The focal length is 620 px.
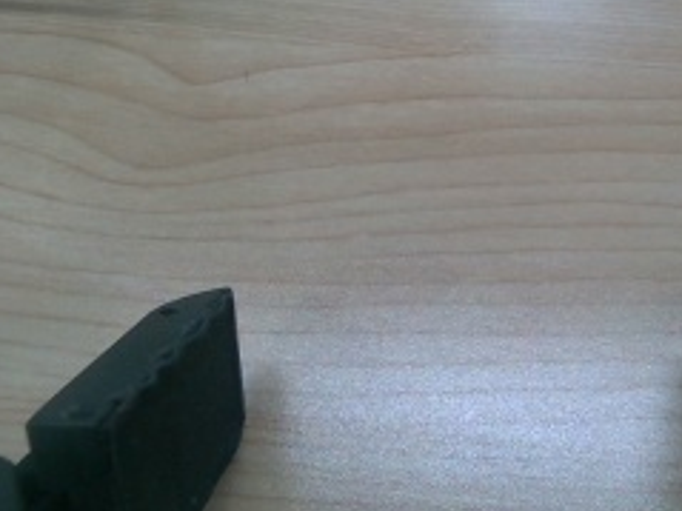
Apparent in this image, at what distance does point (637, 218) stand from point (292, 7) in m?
0.10

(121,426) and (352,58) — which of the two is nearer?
(121,426)

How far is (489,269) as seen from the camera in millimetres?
115

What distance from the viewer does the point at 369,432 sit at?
0.336 ft

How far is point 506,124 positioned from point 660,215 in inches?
1.50

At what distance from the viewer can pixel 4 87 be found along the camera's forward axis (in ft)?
0.51

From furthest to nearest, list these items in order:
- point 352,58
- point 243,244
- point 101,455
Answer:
1. point 352,58
2. point 243,244
3. point 101,455

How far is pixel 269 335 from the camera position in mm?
114

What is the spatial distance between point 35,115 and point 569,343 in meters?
0.12

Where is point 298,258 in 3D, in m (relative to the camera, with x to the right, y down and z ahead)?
(-0.008, 0.001, 0.122)

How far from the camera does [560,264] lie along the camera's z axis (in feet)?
0.37

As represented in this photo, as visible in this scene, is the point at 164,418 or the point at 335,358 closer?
the point at 164,418

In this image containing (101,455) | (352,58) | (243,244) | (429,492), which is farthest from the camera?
(352,58)

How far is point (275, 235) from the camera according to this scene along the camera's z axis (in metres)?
0.12

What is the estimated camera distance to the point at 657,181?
12.1 cm

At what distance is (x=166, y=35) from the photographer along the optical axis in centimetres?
16.0

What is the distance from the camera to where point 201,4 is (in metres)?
0.17

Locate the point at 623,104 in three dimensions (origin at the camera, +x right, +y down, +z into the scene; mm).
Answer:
(63, -34, 133)

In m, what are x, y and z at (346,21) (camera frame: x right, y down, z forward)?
(0.002, -0.057, 0.156)

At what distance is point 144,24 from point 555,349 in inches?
4.96

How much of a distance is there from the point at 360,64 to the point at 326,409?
82 mm

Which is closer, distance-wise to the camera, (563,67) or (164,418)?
(164,418)

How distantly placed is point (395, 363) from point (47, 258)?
0.233 ft
